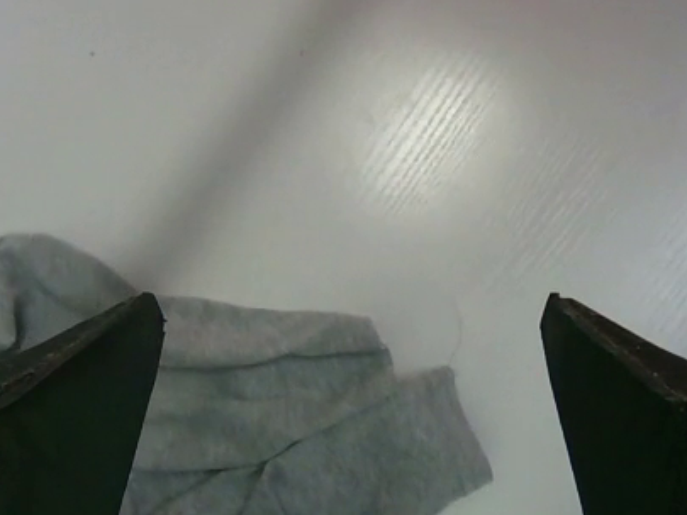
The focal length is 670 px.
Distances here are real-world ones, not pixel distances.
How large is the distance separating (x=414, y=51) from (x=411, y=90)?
22 millimetres

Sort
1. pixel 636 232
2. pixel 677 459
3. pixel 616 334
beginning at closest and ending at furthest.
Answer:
pixel 677 459 → pixel 616 334 → pixel 636 232

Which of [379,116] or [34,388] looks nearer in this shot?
[34,388]

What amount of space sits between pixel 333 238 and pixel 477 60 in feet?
0.41

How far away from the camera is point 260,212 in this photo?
0.36m

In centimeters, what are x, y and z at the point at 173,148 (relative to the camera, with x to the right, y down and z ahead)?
(-9.2, -6.0, 36.6)

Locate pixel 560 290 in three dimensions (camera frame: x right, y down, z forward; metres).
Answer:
(0.118, 0.018, 0.357)

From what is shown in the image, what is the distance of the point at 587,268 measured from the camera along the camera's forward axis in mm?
355

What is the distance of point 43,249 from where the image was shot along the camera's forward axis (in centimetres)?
35.9

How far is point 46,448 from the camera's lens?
103mm

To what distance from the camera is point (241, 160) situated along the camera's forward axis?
364mm

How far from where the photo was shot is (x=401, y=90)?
0.36 meters

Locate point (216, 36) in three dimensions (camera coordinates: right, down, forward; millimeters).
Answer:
(-69, -121, 363)

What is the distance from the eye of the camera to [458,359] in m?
0.36

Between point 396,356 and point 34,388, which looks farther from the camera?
point 396,356

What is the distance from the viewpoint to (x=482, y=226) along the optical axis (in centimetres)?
35.8

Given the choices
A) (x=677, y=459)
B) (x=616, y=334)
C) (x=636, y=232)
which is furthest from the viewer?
(x=636, y=232)

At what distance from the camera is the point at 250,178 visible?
14.32 inches

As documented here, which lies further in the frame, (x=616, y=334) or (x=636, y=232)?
(x=636, y=232)

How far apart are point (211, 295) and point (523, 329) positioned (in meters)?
0.17

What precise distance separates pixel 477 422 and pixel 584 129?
170 mm

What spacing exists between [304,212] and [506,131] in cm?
11.9

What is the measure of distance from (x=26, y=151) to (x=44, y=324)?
96mm
